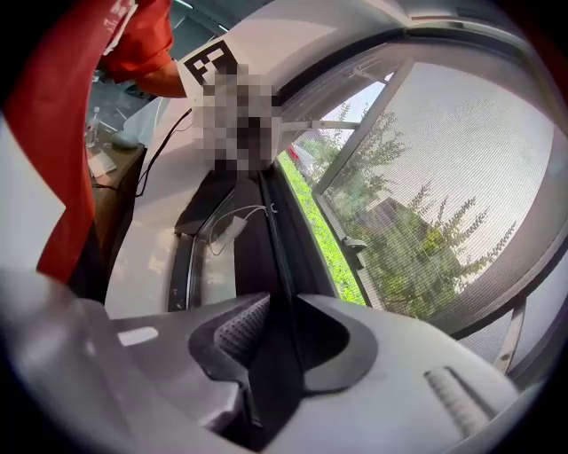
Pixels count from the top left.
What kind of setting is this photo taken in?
Indoors, next to a window
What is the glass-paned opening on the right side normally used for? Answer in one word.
Ventilation
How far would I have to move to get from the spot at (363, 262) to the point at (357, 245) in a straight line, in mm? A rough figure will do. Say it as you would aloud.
Sixty-two millimetres
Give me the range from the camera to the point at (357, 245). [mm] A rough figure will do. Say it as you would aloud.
Four hundred twelve millimetres
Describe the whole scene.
A gripper is in the foreground, pointing along a dark track or frame beside a window. Green plants are visible outside through the window on the right. On the left are red material, a black-and-white square marker, a thin dark cable and part of a brown piece of furniture, and an area near the top is pixelated.
